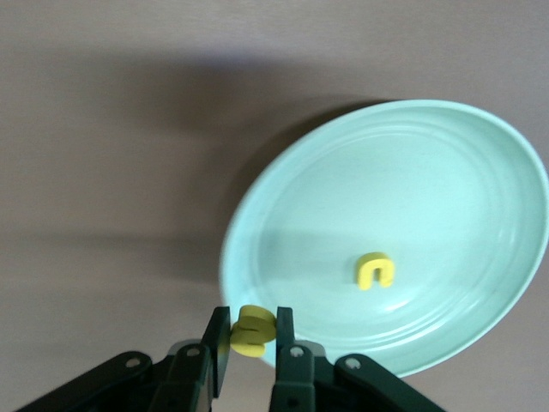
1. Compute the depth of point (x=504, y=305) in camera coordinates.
I'd estimate 22.1 cm.
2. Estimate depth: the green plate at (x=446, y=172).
It's 19.5 cm away.
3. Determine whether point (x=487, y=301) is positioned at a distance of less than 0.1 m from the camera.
No.
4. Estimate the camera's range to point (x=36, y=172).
It's roughly 17.7 cm from the lens.
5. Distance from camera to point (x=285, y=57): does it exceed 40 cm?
No.
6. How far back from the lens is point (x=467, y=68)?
Looks like 17.6 cm.
